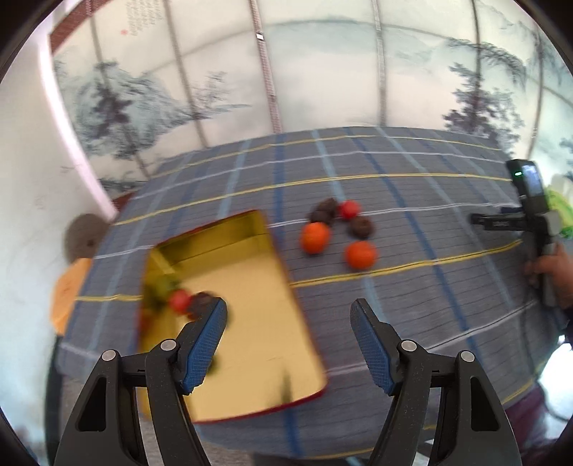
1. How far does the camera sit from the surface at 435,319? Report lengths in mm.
197 mm
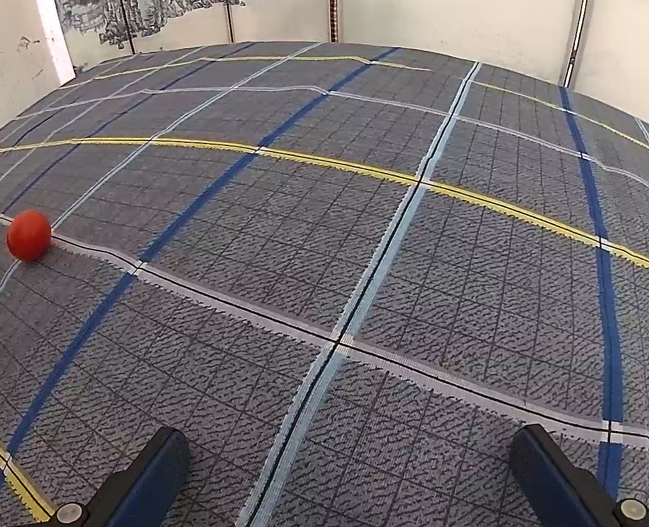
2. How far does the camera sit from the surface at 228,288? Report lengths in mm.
153 mm
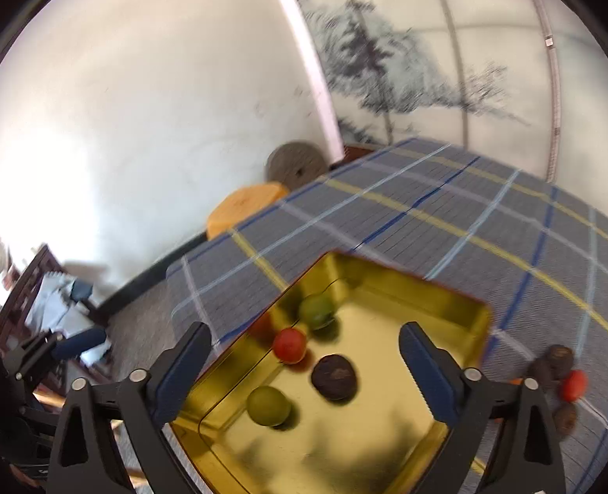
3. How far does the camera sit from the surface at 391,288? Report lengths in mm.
220 mm
